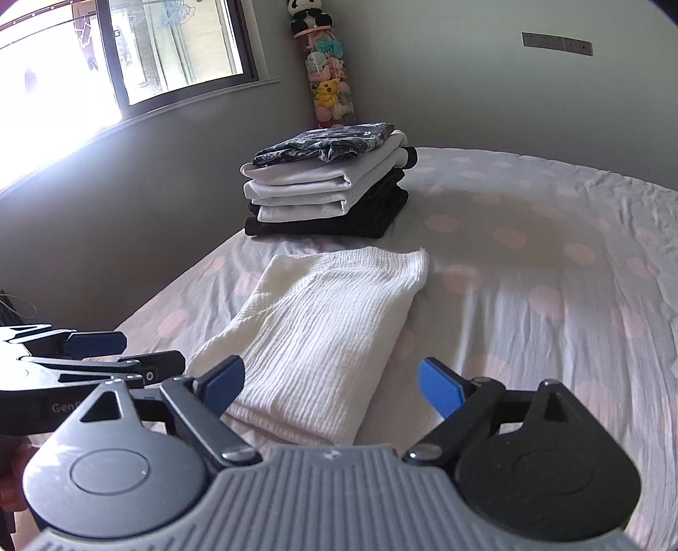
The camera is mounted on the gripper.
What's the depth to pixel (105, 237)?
~111.4 centimetres

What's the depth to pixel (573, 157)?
~136.0 centimetres

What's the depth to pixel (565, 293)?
~41.2 centimetres

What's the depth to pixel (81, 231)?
~101.6 centimetres

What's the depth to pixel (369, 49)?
~165.8 centimetres

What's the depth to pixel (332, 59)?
~169.0 centimetres

